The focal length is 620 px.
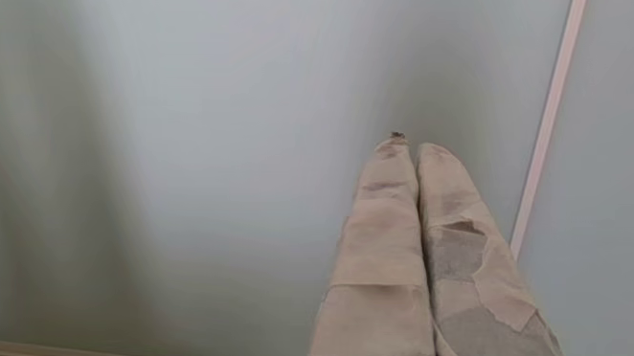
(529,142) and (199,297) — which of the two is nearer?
(529,142)

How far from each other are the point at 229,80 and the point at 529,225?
35.1 cm

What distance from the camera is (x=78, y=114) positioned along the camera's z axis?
65.7cm

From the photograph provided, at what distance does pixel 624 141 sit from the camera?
589 mm

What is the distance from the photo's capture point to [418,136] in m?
0.617

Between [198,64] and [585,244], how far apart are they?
452 mm

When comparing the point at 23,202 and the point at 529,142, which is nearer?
the point at 529,142

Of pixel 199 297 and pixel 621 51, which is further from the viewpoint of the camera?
pixel 199 297

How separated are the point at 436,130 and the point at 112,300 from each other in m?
0.476

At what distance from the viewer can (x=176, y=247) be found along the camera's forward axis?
0.741 meters

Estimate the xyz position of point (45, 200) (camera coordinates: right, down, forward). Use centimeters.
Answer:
(-31.1, 2.6, 72.9)

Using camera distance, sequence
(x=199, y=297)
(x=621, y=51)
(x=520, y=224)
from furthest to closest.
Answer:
(x=199, y=297) → (x=520, y=224) → (x=621, y=51)

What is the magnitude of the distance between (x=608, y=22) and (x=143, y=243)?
552mm

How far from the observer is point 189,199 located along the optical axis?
700 millimetres

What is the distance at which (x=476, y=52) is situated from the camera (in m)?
0.562

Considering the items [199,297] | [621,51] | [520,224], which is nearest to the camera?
[621,51]

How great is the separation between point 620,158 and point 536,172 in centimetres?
8.2

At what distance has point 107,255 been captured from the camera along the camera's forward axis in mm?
765

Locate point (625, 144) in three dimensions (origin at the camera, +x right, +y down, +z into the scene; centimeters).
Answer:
(30.5, -3.4, 59.1)

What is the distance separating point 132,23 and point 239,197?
0.691 feet

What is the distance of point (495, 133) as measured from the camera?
0.604 metres

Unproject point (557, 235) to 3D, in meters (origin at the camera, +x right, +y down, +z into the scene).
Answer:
(0.265, 0.064, 0.661)

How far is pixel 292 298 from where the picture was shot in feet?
2.501
